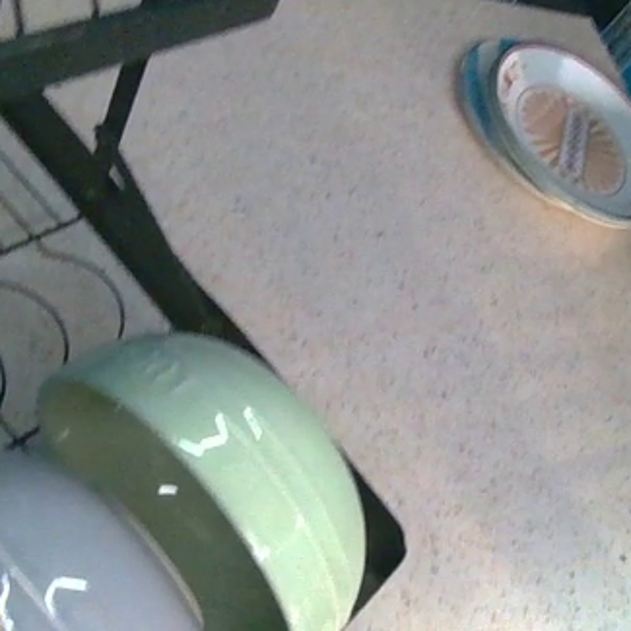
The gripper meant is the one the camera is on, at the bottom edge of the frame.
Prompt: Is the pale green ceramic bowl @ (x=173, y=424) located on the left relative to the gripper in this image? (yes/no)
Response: yes

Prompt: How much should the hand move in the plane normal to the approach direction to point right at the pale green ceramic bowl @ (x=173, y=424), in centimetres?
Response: 6.3 cm left, 6.4 cm down

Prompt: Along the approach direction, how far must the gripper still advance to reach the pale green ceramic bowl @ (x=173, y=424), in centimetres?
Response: 13.7 cm

